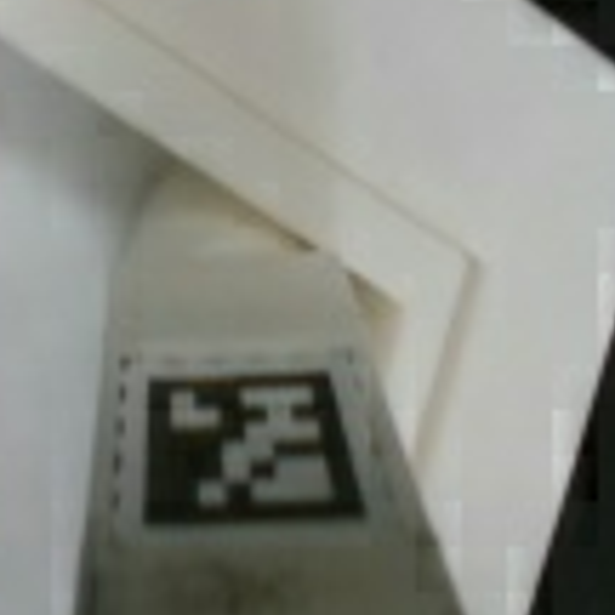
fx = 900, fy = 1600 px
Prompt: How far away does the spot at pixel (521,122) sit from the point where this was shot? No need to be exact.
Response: 12 cm

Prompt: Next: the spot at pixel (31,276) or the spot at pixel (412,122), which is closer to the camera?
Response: the spot at pixel (412,122)

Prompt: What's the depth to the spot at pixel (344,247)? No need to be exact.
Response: 12 cm

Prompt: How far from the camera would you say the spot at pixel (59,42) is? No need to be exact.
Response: 11 cm

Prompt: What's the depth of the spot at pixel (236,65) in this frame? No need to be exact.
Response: 12 cm

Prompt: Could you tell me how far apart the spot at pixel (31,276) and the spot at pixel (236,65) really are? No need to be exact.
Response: 5 cm

